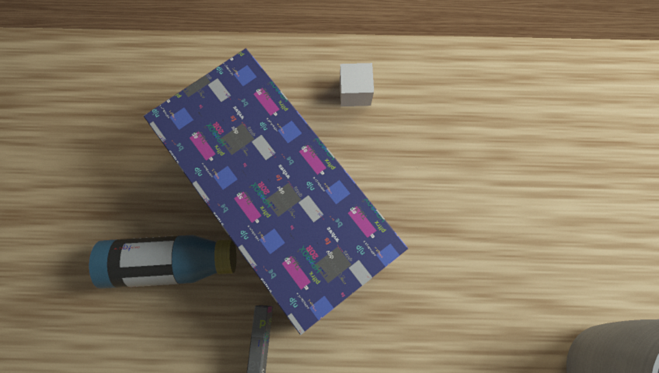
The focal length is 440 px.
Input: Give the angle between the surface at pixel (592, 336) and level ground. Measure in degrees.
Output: 83
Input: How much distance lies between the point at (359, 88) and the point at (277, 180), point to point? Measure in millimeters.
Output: 140
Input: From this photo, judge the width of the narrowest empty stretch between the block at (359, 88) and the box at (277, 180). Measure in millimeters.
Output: 57
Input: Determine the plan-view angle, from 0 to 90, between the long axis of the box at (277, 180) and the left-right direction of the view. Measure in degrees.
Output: 52
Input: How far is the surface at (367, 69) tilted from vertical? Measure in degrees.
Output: 90
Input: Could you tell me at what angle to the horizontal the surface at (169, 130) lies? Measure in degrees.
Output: 0
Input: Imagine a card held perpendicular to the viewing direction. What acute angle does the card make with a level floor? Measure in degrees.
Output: 14
